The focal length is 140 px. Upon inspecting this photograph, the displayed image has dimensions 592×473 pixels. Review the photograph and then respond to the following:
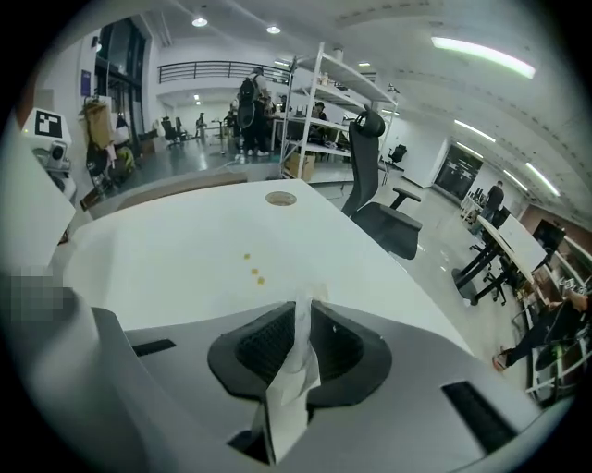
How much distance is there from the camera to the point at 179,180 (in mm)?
1474

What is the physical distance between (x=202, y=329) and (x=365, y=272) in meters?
0.18

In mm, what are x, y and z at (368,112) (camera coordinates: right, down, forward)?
(375, -707, 601)

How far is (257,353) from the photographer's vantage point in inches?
2.59

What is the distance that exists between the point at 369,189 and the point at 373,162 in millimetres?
212

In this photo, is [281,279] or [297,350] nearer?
[297,350]

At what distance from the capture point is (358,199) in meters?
0.80

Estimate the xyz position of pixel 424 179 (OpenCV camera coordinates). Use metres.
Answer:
(4.703, -2.174, 4.212)

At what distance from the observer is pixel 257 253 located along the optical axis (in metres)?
0.15

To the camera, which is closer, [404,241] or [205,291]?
[205,291]

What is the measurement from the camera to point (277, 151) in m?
2.78

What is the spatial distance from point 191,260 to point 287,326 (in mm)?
127

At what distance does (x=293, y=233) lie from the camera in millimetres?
190

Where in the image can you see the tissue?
(294, 369)

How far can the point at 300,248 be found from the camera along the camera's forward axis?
0.17 m

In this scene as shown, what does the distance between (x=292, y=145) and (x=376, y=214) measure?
168.1 centimetres

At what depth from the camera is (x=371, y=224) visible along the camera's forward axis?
89.8 cm

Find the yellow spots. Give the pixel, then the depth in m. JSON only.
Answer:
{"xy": [254, 271], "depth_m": 0.138}

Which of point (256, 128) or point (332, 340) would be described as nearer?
point (332, 340)
